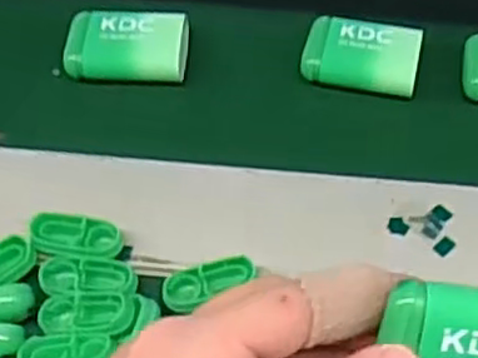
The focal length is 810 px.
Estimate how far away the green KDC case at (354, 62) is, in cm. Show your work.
Edge pixels: (304, 47), (418, 64)
Real span ≈ 5.1 cm
Apparent span = √((418 − 304)² + (64 − 47)²) = 115 px
Distance from the camera = focal length × real span ÷ apparent span = 810 × 5.1 ÷ 115 = 35.9 cm
